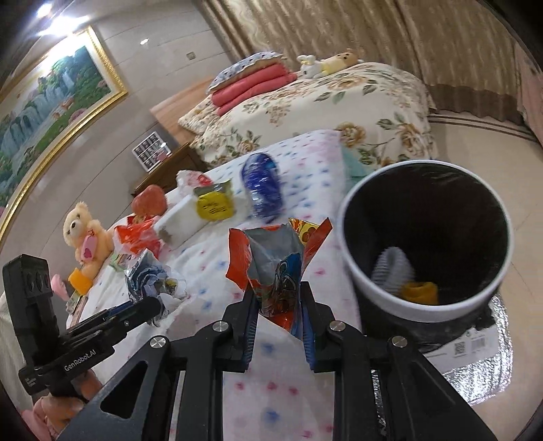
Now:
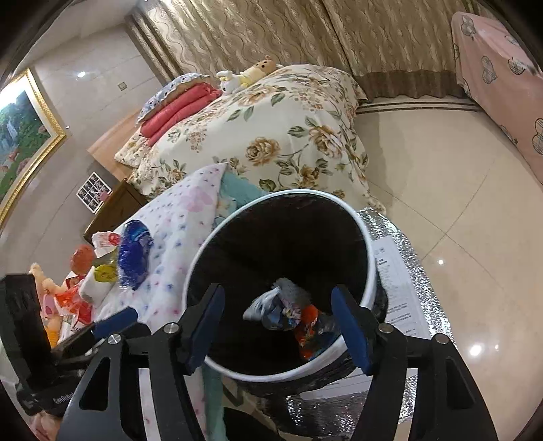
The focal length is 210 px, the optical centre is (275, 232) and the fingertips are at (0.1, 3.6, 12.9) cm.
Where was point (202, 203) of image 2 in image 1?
[334, 157]
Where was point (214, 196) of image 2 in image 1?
[340, 156]
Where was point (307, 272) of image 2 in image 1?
[411, 249]
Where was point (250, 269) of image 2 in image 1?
[376, 229]
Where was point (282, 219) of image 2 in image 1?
[417, 187]
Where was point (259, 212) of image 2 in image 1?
[402, 174]
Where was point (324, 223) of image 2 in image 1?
[454, 197]
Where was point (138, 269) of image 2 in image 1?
[278, 199]
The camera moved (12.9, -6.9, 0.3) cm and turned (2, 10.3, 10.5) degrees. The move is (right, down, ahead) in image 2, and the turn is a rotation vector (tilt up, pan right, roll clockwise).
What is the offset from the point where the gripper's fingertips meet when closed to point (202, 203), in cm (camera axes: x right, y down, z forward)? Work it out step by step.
Match in image 1: (334, 157)
Lens distortion: too large to triangulate
Depth by eye: about 31.3 cm
Right of the camera: about -11.6 cm
Down from the camera: about -4.7 cm
From the fingertips = (right, down, depth) - fingertips = (-11.6, -4.7, 31.3) - (0.1, 3.6, 12.9) = (-11.7, -8.3, 18.4) cm
If I closed now, would that point be between the fingertips? no
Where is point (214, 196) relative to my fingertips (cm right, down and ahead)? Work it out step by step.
Match in image 1: (340, 156)
Lens distortion: too large to triangulate
Depth by eye: about 34.2 cm
Right of the camera: about -10.5 cm
Down from the camera: about -6.1 cm
From the fingertips = (right, down, depth) - fingertips = (-10.5, -6.1, 34.2) - (0.1, 3.6, 12.9) = (-10.6, -9.7, 21.3) cm
If I closed now, would that point be between the fingertips? no
